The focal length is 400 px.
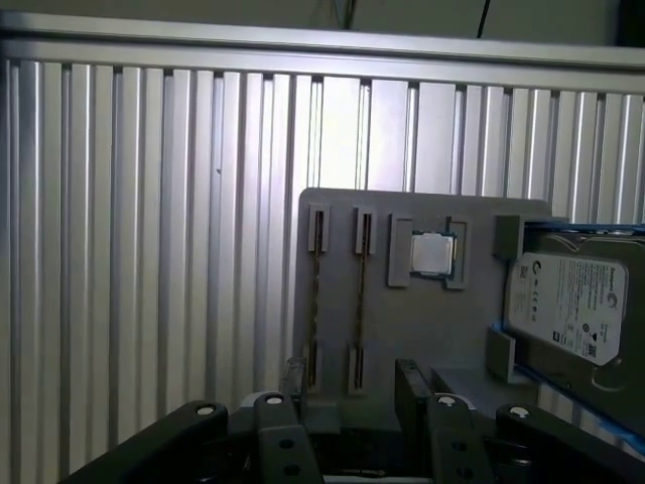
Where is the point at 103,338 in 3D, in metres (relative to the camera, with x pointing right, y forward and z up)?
(-0.180, 0.323, -0.075)

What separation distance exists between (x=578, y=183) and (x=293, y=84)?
25.1 centimetres

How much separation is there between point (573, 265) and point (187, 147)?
288 mm

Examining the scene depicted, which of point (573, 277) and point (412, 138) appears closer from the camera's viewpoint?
point (573, 277)

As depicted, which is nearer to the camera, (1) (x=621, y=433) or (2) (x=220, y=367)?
(1) (x=621, y=433)

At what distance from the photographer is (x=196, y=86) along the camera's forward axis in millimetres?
317

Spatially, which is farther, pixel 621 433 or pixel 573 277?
pixel 573 277

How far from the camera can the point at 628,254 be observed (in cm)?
20.5

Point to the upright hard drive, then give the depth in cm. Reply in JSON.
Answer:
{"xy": [570, 301], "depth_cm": 24.6}

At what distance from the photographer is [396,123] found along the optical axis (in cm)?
32.3

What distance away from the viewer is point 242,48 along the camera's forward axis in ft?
1.04

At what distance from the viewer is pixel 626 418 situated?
204 millimetres

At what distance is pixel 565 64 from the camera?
323 millimetres

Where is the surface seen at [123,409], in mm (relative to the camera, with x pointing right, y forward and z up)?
(-166, 327, -135)

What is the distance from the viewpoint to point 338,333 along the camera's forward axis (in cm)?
32.3

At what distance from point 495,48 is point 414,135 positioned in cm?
9.5

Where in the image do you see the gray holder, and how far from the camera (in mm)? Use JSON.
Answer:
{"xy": [434, 322], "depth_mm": 326}

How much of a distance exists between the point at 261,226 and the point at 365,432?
181mm

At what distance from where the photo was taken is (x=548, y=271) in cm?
26.8
